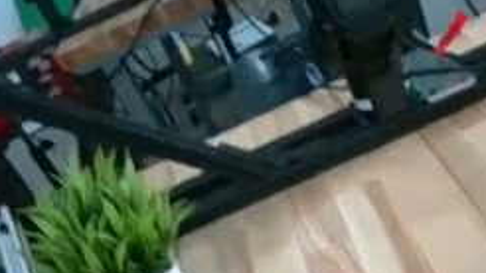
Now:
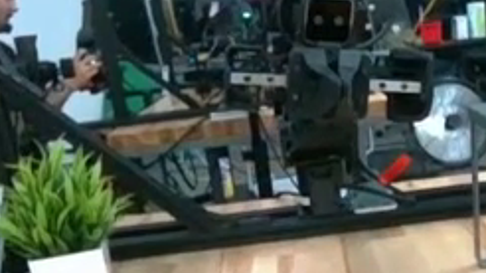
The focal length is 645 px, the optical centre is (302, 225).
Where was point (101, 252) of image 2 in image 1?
[176, 270]
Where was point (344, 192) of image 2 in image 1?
[410, 82]
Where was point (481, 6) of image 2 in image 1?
out of view
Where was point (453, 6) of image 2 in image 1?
out of view
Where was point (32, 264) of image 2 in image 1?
out of view
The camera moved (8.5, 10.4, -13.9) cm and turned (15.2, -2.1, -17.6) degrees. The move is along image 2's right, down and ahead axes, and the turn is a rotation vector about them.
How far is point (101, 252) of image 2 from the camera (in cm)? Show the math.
Same point in image 1: (176, 270)
Lens distortion: small
Corrected for the turn = (176, 270) rotated by (-15.2, 2.1, 17.6) degrees = (160, 406)
Shift in y = 406 − 252 = 154 px
Pixels from centre = 406 − 225 = 181 px
Depth = (focal length × move down − pixels from centre × move ahead) / shift = (645 × 10.4 − 181 × (-13.9)) / 154 = (6708 − (-2515.9)) / 154 = 9223.9 / 154 = 59.9 cm
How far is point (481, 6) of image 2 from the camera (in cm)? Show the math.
Same point in image 1: out of view, so can't triangulate
Depth by eye ≈ 419.9 cm
